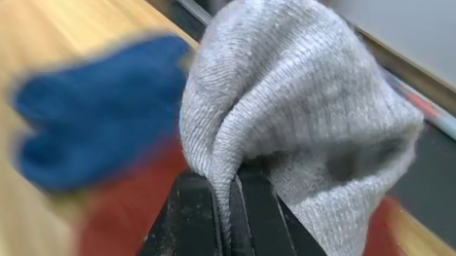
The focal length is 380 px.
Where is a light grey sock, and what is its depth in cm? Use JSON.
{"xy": [286, 92], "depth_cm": 8.4}
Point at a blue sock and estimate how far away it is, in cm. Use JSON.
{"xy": [100, 114], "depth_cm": 32.1}
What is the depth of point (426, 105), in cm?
101.2
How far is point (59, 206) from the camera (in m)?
0.29
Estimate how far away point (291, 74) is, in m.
0.08
